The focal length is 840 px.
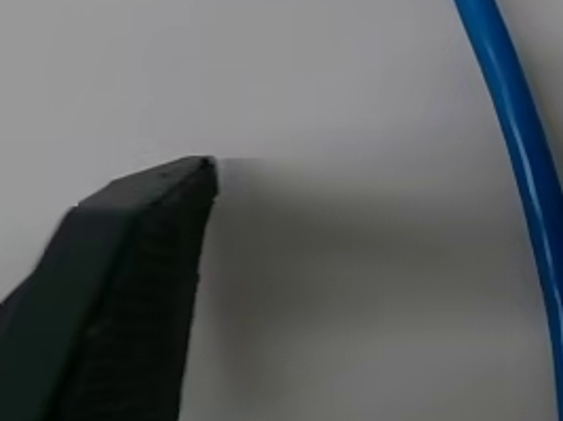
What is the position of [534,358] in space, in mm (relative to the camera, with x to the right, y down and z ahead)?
(29, 17, 97)

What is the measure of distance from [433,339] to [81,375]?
4.7cm

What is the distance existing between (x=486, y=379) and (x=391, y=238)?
20 mm

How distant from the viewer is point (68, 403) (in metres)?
0.064

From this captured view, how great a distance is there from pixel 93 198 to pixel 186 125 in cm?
2.7

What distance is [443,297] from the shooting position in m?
0.099

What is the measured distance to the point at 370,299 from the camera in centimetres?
10.1

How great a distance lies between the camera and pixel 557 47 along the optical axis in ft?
0.329

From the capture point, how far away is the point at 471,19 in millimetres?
95

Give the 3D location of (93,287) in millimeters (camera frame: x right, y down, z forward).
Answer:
(-15, 6, 71)

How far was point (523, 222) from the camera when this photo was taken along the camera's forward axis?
0.325 ft

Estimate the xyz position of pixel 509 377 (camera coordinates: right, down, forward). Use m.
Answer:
(0.026, 0.019, 0.097)

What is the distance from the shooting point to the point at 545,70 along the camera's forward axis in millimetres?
100

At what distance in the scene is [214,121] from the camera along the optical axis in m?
0.108

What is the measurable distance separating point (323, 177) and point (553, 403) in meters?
0.038

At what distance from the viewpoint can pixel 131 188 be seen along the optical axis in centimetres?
9.0

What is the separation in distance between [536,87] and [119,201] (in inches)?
2.06
